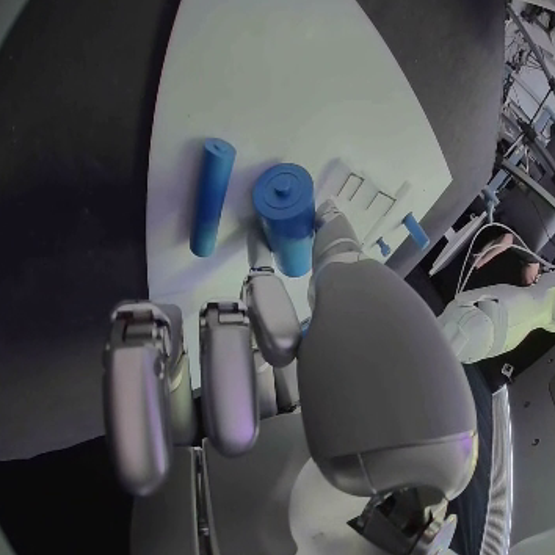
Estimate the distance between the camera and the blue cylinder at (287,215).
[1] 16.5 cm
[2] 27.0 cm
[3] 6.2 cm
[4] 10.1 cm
4
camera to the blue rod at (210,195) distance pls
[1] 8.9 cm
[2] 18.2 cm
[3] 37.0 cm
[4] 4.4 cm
1
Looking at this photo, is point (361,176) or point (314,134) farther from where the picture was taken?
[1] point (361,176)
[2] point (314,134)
1
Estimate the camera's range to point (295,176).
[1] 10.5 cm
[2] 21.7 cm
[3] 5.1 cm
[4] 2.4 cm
1
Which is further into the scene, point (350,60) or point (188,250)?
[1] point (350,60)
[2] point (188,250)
2
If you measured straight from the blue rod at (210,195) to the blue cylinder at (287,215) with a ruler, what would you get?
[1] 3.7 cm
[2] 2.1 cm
1
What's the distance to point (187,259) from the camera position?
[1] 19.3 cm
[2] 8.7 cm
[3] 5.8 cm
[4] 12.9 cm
4
